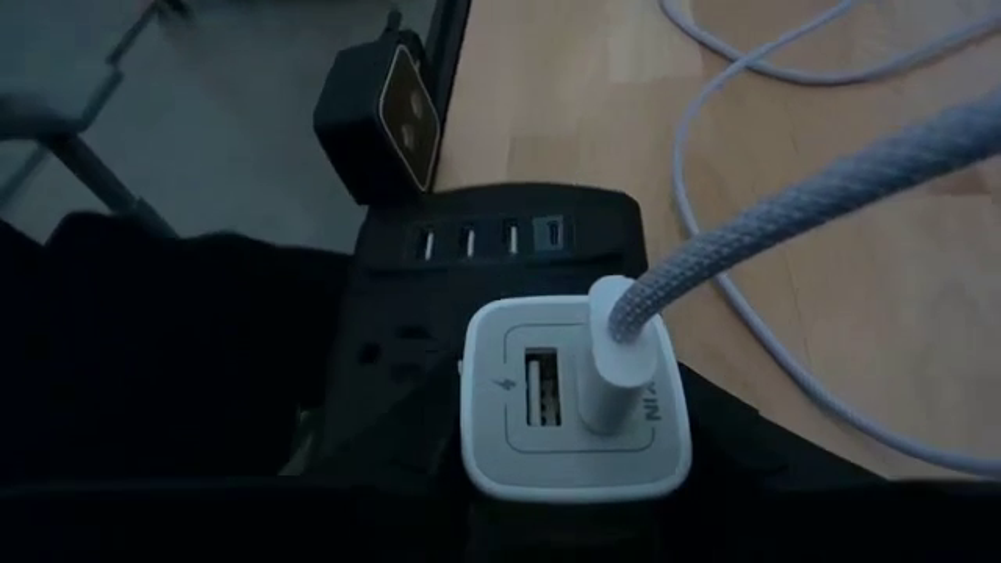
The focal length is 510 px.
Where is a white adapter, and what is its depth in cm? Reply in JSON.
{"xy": [571, 399], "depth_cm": 7.1}
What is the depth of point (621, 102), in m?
0.217
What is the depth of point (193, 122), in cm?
161.1
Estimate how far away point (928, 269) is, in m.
0.156
